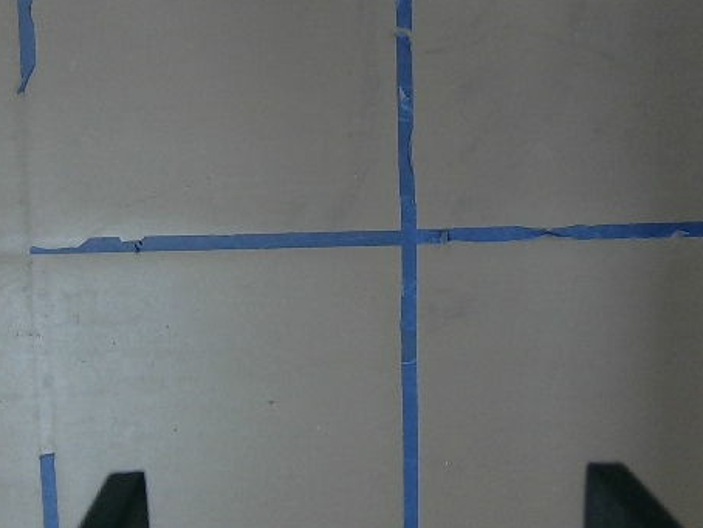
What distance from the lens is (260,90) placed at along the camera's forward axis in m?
0.459

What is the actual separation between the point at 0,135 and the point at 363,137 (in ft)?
0.777

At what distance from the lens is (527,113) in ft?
1.544

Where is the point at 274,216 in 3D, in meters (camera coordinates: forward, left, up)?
(0.471, 0.050, 0.032)

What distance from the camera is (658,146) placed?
1.569 feet

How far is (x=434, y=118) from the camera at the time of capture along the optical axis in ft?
1.535

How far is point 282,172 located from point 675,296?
0.273 meters

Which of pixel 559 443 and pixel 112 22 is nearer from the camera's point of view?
pixel 112 22

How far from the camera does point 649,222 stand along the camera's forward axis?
485 mm

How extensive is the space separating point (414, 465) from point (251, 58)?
0.961ft

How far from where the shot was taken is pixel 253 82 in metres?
0.458

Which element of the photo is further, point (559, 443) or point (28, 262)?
point (559, 443)

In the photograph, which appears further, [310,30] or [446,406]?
[446,406]

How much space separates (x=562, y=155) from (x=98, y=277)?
0.316m

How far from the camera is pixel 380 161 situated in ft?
1.542

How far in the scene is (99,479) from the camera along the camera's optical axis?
1.609ft

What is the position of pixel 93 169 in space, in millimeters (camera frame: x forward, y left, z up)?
(461, 169, 62)

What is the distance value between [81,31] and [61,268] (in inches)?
6.12

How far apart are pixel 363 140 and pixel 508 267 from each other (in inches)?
5.03

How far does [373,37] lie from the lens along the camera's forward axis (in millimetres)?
458

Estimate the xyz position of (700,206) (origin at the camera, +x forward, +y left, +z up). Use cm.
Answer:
(48.5, -22.9, 3.8)
